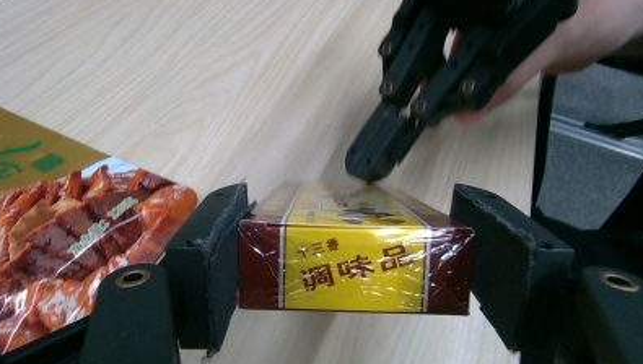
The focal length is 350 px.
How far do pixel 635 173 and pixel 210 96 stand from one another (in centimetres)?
130.5

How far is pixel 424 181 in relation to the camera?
23.6 centimetres

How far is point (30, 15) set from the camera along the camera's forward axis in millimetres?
317

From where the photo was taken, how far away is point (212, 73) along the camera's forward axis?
28.5cm

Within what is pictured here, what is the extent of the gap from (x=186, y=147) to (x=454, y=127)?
19.6 centimetres

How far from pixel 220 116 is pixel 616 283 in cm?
24.2

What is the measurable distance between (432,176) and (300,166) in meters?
0.089

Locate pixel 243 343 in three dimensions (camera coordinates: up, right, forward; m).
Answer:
(-0.078, -0.038, 0.168)

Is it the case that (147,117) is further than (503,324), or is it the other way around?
(147,117)

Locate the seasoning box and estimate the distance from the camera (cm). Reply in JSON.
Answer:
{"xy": [355, 260], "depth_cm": 7.2}

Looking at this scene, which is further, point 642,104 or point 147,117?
point 642,104

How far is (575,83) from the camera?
1.300 m

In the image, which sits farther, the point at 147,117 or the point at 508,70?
the point at 147,117

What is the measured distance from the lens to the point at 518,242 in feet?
0.217

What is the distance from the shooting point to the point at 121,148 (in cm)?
23.3

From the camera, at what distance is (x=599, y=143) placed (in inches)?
44.45

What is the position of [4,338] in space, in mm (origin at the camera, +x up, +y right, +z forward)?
(-69, -140, 152)

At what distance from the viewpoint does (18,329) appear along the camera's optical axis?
15.5 centimetres
